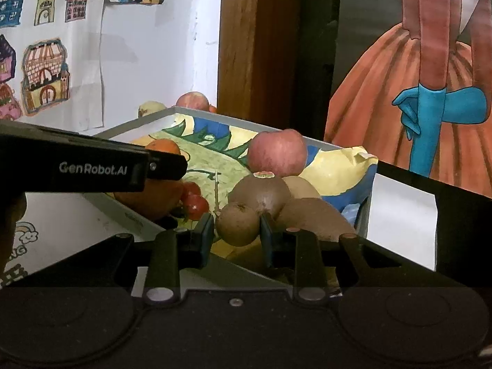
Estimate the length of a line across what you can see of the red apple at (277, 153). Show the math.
Real size ≈ 7.0 cm
Edges: (247, 157), (307, 150)
Size in pixels = √((307 - 247)² + (157 - 150)²) = 60 px
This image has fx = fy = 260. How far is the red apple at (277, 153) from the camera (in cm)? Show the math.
Depth = focal length · real size / size in pixels = 260 · 7.0 / 60 = 30.3 cm
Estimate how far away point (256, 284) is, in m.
0.151
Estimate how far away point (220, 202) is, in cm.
27.2
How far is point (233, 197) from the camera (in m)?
0.231
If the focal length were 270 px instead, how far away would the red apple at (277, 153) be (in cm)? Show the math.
Depth = focal length · real size / size in pixels = 270 · 7.0 / 60 = 31.5 cm
